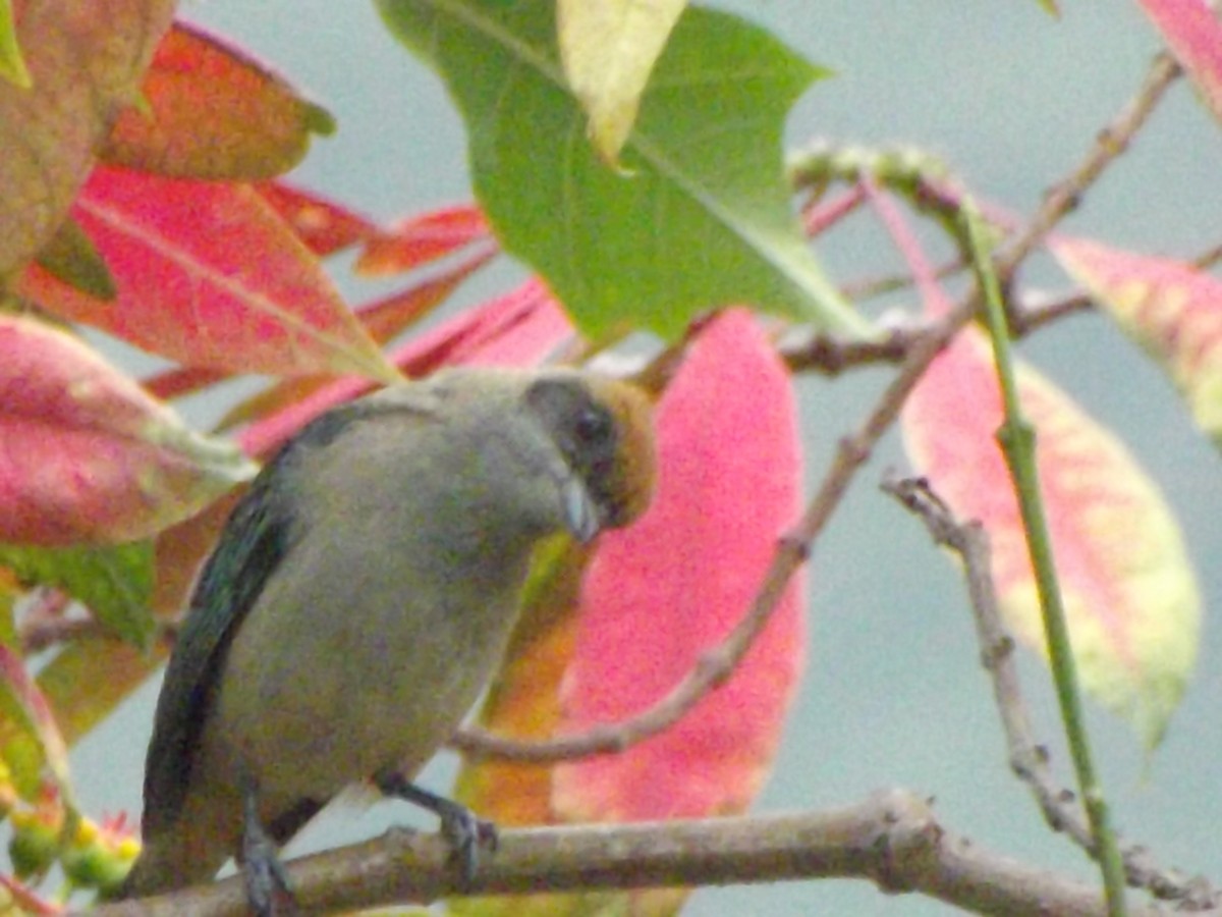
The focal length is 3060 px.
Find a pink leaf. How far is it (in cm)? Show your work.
Location: (692, 592)
Endpoints: (649, 815), (747, 313)
Apparent size = √((747 - 649)² + (815 - 313)²) = 511 px
True size ≈ 8.1 cm
Distance from the camera = focal length · true size / apparent size = 3060 · 8.1 / 511 = 48.5 cm
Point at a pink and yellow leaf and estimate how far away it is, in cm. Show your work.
Location: (1081, 520)
Endpoints: (942, 355), (1180, 692)
Apparent size = √((1180 - 942)² + (692 - 355)²) = 413 px
True size ≈ 6.5 cm
Distance from the camera = focal length · true size / apparent size = 3060 · 6.5 / 413 = 48.2 cm
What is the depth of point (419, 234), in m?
0.537
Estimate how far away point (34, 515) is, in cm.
39.4
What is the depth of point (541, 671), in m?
0.532
